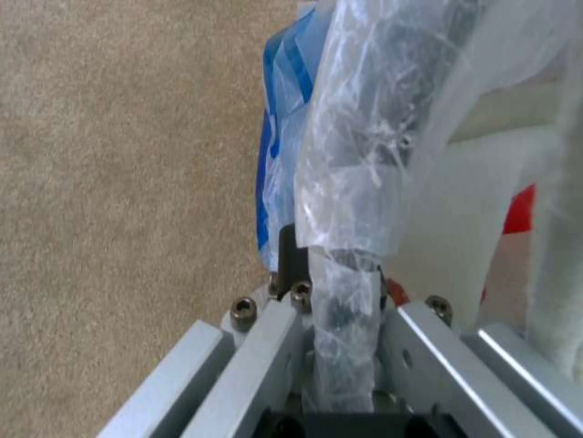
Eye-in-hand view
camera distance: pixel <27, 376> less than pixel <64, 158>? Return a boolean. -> True
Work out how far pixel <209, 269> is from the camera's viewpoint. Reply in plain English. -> About 0.369 m.
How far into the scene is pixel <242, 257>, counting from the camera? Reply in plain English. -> Roughly 0.383 m from the viewpoint.
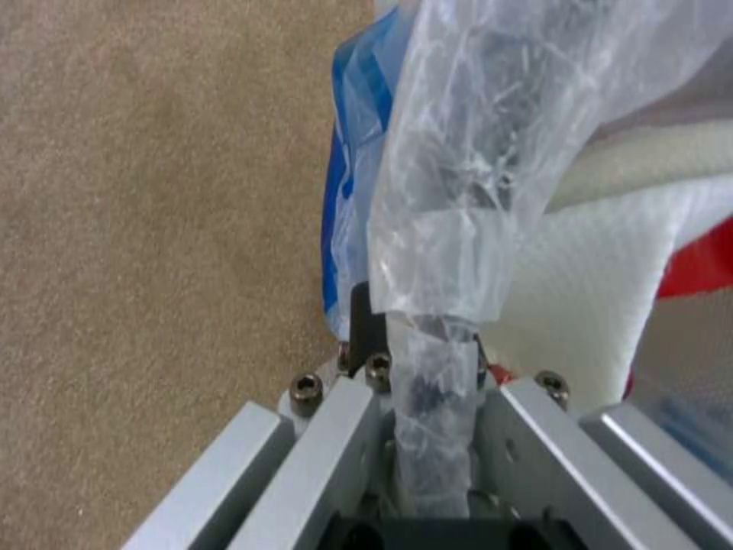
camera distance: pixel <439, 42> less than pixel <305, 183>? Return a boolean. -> True
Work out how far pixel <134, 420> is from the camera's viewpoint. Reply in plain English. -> About 0.327 m.
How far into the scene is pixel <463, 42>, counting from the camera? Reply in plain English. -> Roughly 0.094 m from the viewpoint.
